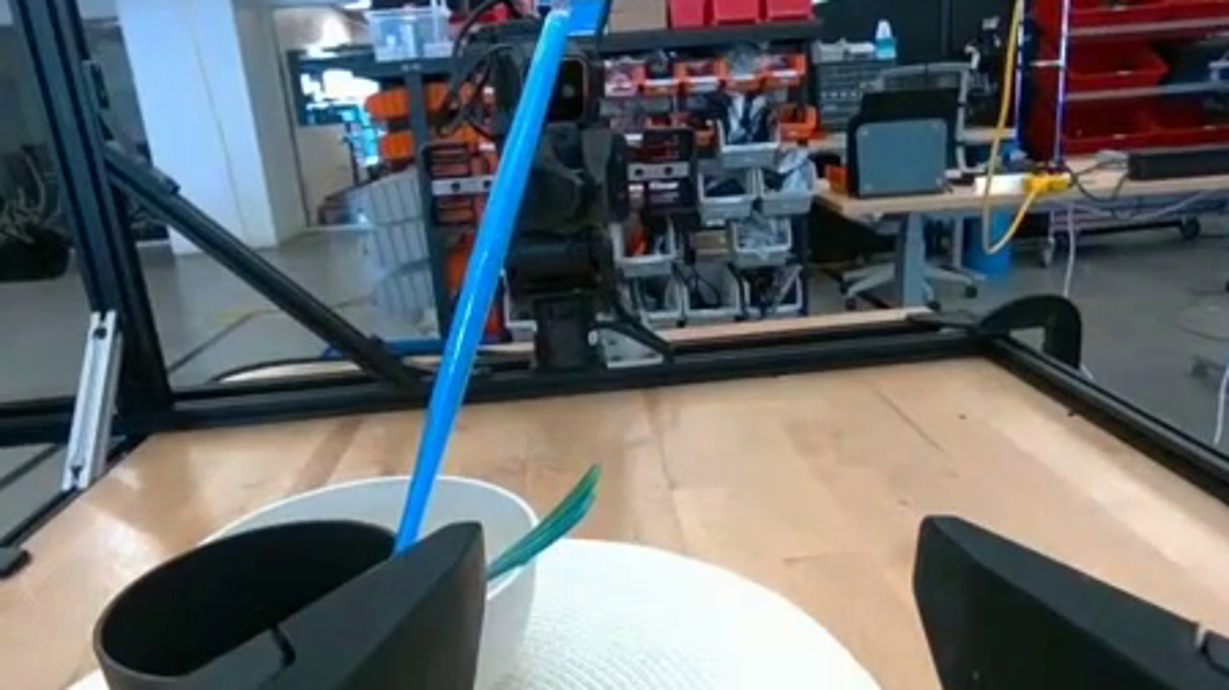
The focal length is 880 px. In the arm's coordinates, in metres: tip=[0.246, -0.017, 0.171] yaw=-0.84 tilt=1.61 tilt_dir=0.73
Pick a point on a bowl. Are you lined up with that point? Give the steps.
Bowl: at (488, 496)
Spot straight below the gripper: below the image
Gap right in the image ≈ -0.077 m
Gap up in the image ≈ 0.272 m
Image right, in the arm's axes = (cos(yaw), sin(yaw)) = (cos(-0.84), sin(-0.84)) = (0.667, -0.745)
Image up, in the arm's axes = (-sin(yaw), cos(yaw)) = (0.745, 0.667)
Move = gap right · image right + gap up · image up = -0.077 · (0.667, -0.745) + 0.272 · (0.745, 0.667) = (0.151, 0.239) m
Goal = tip + move = (0.246, -0.017) + (0.151, 0.239) = (0.397, 0.222) m
Length of the move = √(0.151² + 0.239²) = 0.283 m
Lined up (within 0.02 m)? 0.283 ≥ 0.02, so no
